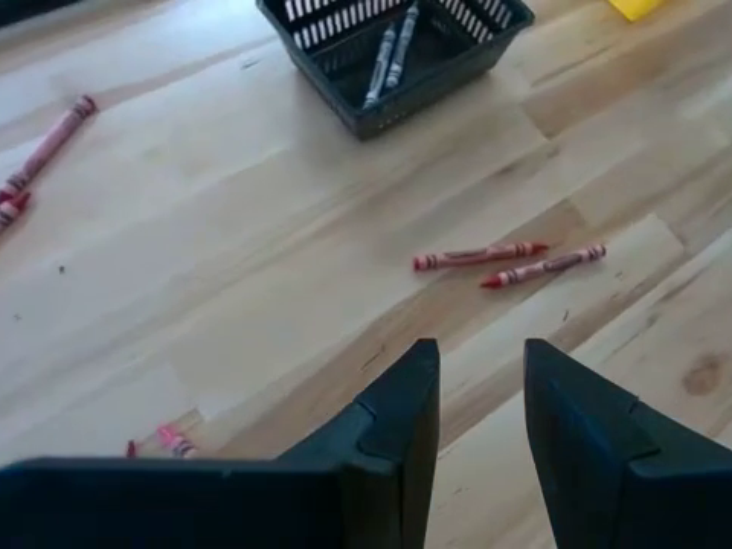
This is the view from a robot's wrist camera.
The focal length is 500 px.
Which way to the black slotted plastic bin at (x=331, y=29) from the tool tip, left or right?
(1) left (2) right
(1) left
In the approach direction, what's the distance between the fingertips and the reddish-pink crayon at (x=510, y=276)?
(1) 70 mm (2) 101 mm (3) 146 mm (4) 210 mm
(4) 210 mm
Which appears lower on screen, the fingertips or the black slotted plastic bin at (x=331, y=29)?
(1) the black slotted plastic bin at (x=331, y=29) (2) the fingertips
(2) the fingertips
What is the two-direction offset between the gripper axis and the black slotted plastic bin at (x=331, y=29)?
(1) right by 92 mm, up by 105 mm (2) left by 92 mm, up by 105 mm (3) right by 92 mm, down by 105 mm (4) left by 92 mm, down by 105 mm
(2) left by 92 mm, up by 105 mm
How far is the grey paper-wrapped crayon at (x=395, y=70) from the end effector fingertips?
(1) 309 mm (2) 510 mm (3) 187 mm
(1) 309 mm
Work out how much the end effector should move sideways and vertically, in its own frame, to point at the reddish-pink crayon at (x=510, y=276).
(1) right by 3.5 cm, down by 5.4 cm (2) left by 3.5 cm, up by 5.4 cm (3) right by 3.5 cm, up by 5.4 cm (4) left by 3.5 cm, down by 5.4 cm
(1) right by 3.5 cm, down by 5.4 cm
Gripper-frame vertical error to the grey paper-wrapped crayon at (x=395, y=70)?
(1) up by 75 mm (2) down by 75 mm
(1) up by 75 mm
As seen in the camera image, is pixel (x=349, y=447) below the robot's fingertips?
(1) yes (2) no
(1) yes
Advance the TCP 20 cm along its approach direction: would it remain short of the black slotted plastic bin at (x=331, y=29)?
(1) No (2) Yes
(2) Yes
